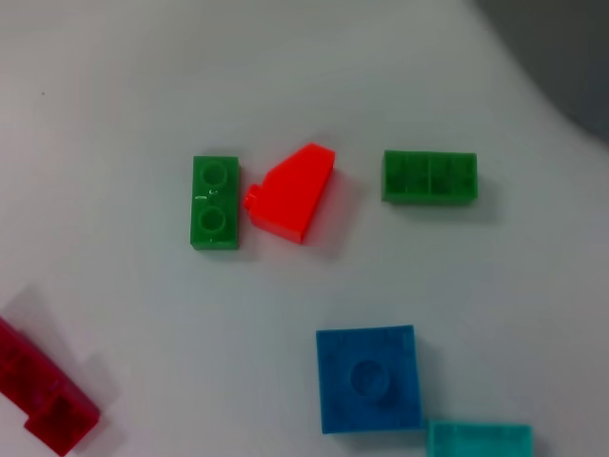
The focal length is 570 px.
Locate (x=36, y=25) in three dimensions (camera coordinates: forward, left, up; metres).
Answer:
(0.223, 0.105, 0.079)

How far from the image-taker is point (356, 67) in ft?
0.730

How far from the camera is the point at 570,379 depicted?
0.200 meters

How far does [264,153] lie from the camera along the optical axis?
8.43 inches

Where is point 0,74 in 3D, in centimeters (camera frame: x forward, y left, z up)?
(21.8, 11.6, 5.8)

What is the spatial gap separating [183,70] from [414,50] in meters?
0.089

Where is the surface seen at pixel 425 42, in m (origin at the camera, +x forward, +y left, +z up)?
(0.226, -0.045, 0.073)

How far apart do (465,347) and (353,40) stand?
0.403 ft

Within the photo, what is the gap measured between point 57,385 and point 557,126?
19.8 centimetres

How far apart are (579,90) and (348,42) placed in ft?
0.283

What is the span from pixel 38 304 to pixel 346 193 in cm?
11.5

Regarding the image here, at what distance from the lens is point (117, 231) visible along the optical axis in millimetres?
207

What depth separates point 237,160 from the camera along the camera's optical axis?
0.670ft

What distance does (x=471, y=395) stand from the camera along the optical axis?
0.198 m

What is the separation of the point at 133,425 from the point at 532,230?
0.507 feet

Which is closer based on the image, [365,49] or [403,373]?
[403,373]

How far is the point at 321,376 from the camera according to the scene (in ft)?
0.604

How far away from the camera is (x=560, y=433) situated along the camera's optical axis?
19.6cm

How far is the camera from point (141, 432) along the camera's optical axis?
0.193 m
